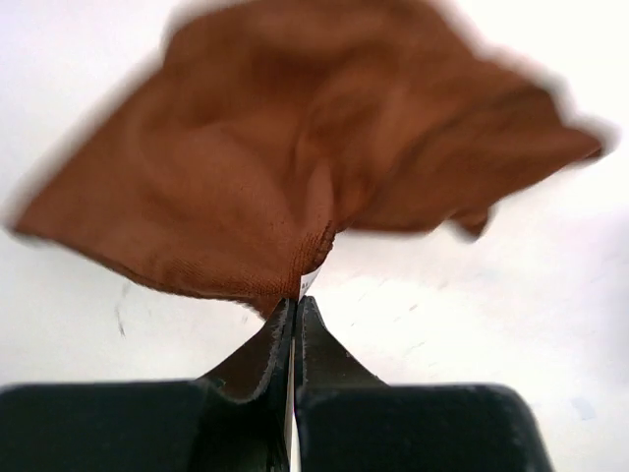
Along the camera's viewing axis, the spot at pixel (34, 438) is 1.2in out.
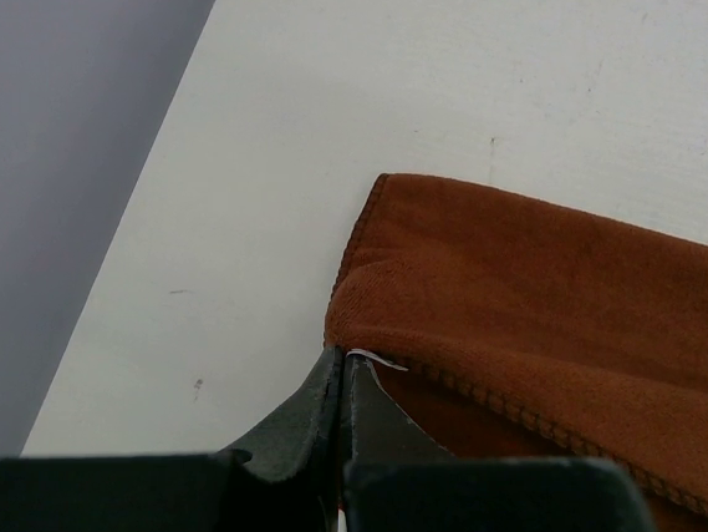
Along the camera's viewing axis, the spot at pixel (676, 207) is 7.9in out.
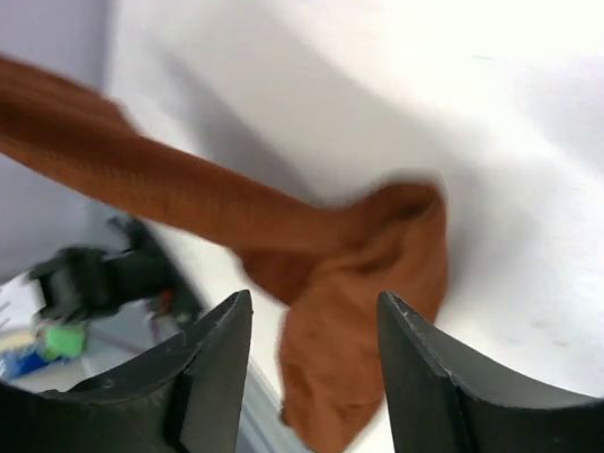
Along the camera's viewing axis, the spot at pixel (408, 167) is 11.8in out.
